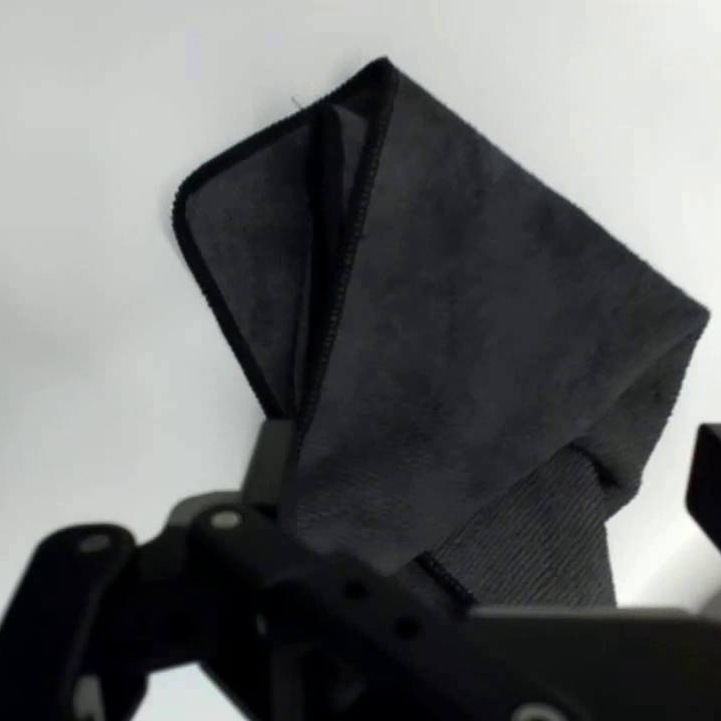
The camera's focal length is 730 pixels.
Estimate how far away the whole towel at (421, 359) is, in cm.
28.7
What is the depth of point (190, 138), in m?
0.296
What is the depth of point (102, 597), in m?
0.096
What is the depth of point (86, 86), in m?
0.298
